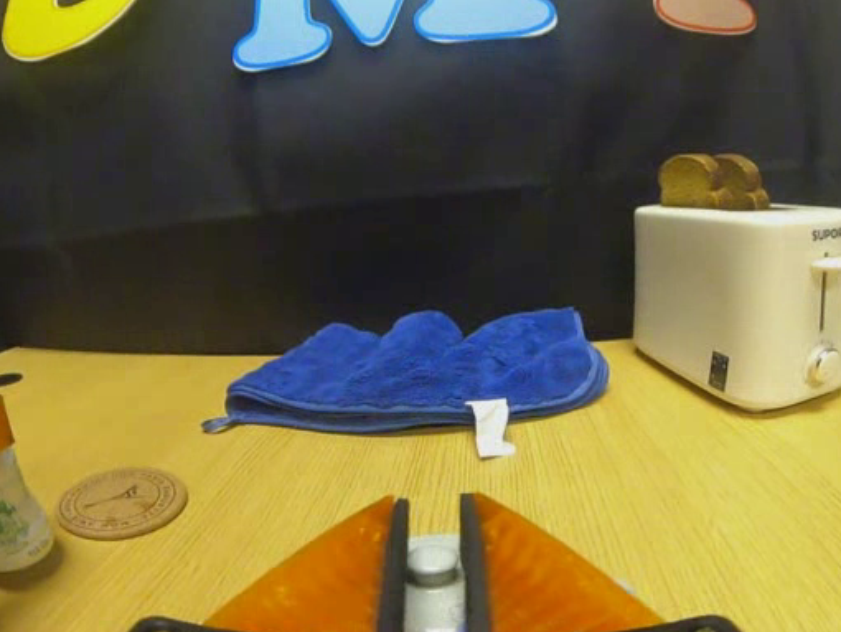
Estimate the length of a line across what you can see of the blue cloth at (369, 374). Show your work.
Actual size ≈ 30.0 cm
Edge pixels: (229, 388), (597, 353)
Size in pixels = sqrt((597 - 229)^2 + (388 - 353)^2) = 370 px
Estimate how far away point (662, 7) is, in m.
0.52
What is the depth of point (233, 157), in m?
0.56
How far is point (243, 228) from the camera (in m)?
0.57
